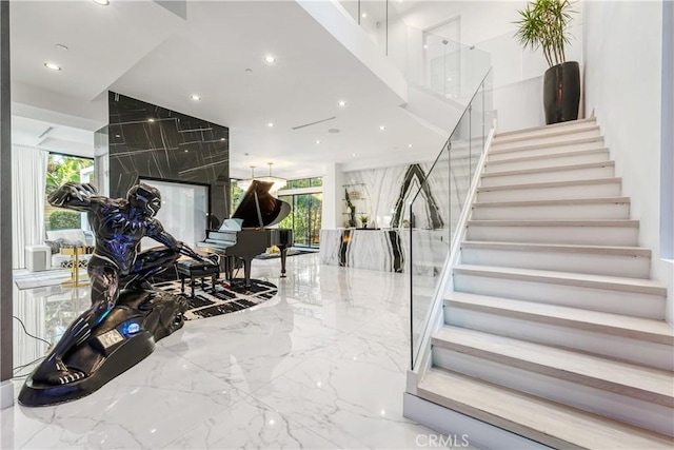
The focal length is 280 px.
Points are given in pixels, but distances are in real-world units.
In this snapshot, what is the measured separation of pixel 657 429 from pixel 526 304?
81 cm

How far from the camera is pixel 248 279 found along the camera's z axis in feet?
15.1

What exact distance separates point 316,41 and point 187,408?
368 cm

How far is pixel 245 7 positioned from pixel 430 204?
2599mm

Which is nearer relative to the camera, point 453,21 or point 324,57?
point 324,57

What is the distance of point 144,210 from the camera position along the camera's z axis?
7.36ft

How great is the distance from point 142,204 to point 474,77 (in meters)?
5.93

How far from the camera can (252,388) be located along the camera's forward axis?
77.2 inches

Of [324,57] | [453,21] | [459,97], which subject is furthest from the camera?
[453,21]

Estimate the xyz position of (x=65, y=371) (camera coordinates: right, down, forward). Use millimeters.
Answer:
(-1811, 978, 1898)

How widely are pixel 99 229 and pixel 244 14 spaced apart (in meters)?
2.42

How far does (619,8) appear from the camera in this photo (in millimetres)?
2758

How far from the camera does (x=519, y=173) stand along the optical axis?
10.7 feet

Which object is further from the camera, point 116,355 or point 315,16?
point 315,16

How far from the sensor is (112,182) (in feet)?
15.1

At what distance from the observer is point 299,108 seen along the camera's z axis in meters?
5.30

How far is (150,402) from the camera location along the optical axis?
5.90 feet

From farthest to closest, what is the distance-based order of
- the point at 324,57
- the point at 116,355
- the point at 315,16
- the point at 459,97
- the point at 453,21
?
the point at 453,21, the point at 459,97, the point at 324,57, the point at 315,16, the point at 116,355

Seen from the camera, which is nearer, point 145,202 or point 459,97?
point 145,202

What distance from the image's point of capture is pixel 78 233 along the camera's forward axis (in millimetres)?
7254

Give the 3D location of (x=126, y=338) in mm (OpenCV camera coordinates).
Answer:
(-1659, 898, 2244)

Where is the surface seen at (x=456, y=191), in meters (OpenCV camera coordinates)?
(1.21, -0.34, 2.88)

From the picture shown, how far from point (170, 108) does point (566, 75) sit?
21.9 ft
